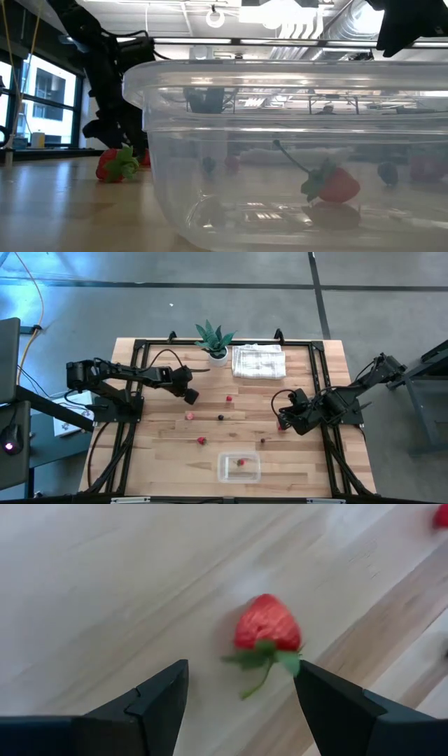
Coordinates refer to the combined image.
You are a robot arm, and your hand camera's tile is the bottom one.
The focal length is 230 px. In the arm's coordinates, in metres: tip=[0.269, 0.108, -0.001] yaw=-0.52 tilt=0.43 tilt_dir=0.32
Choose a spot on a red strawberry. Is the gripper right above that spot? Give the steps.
Red strawberry: at (267, 630)
Going straight down, the gripper lands at: (235, 665)
Gap right in the picture ≈ 0.014 m
Gap up in the picture ≈ 0.020 m
Picture right, in the arm's axes = (cos(yaw), sin(yaw)) = (cos(-0.52), sin(-0.52)) = (0.868, -0.497)
Picture up, in the arm's axes = (-sin(yaw), cos(yaw)) = (0.497, 0.868)
Move = gap right × picture right + gap up × picture up = 0.014 × (0.868, -0.497) + 0.020 × (0.497, 0.868) = (0.022, 0.010) m
New position = tip + move = (0.269, 0.108) + (0.022, 0.010) = (0.291, 0.118) m
Distance to move = √(0.022² + 0.010²) = 0.024 m
Lined up (within 0.02 m)? 0.024 ≥ 0.02, so no
